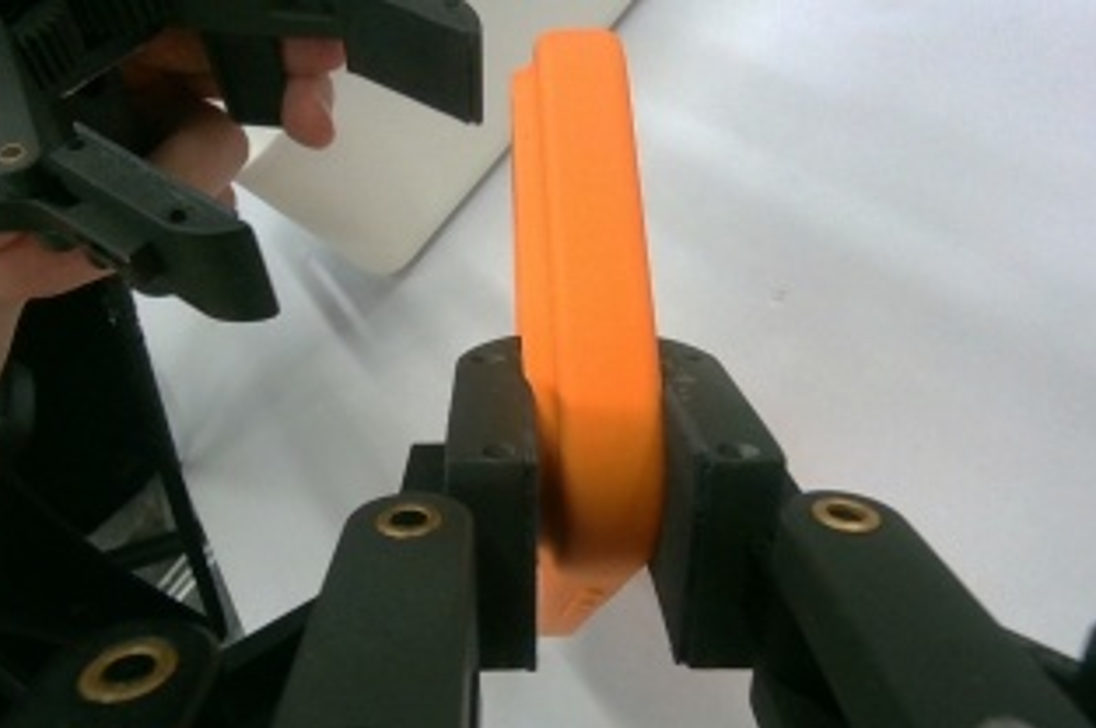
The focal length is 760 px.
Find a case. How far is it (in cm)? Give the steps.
Location: (590, 330)
Endpoints: (520, 335), (653, 324)
Apparent size = sqrt((653 - 520)^2 + (335 - 324)^2) = 133 px
Real size ≈ 1.9 cm
Distance from the camera = focal length * real size / apparent size = 760 * 1.9 / 133 = 10.9 cm
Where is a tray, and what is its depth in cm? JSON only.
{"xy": [397, 194], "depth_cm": 33.9}
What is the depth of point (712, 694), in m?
0.213
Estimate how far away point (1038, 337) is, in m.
0.204
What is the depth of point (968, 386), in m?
0.209
